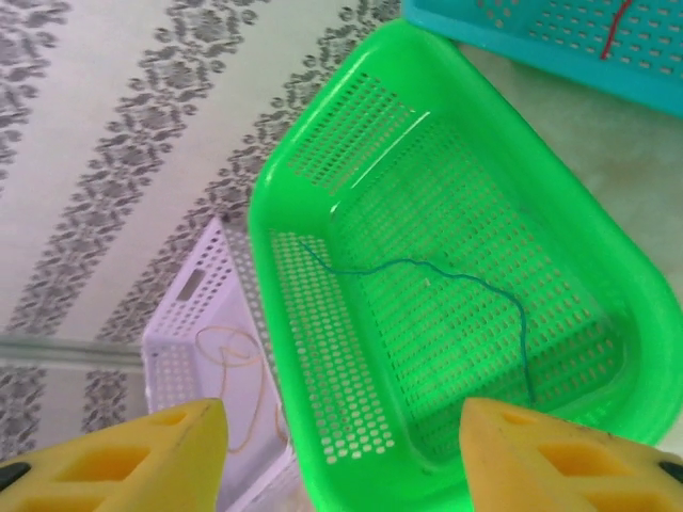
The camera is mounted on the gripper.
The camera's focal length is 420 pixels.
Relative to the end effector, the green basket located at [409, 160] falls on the right.
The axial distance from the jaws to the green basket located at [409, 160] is 36.9 cm.
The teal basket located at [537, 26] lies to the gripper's right.
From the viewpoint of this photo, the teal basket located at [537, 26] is 36.4 cm away.
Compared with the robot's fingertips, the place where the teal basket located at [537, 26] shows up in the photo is higher.
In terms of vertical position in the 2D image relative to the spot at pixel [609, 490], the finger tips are further up.
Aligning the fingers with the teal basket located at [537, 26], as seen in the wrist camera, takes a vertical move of 9.9 cm up.
